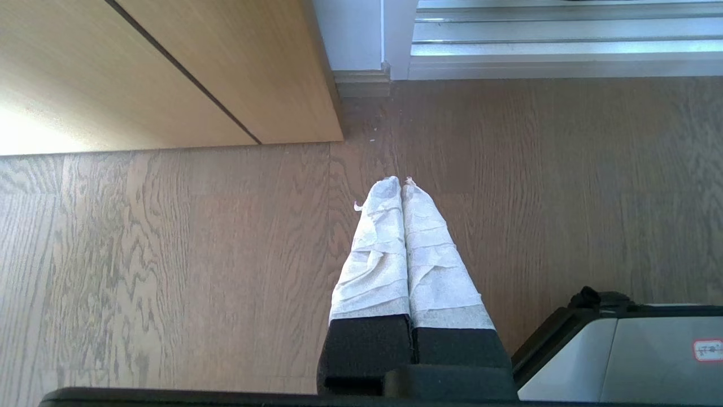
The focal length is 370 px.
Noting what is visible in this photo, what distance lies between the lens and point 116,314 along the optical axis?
2.246 feet

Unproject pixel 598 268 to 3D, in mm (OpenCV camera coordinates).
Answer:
(422, 106, 647)

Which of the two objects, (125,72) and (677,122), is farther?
(677,122)

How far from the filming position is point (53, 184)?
27.93 inches

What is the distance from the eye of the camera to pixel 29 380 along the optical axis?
68.0 cm

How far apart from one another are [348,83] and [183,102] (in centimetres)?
29.2

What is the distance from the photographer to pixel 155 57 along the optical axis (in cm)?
39.0

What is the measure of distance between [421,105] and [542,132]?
9.16 inches

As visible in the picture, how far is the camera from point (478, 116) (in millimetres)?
693

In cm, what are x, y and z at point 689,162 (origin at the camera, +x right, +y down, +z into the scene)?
(59.9, -8.5, 66.2)

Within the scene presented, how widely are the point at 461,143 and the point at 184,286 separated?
22.90 inches

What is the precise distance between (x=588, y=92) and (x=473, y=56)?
0.245 m

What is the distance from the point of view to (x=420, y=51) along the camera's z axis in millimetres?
642

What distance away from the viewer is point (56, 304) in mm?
693

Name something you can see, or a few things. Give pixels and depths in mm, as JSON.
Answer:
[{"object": "tan wood door", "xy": [169, 68], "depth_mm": 412}]

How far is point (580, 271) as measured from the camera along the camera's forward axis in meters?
0.649

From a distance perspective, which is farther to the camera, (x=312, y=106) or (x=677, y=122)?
(x=677, y=122)

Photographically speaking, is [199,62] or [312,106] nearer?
[199,62]
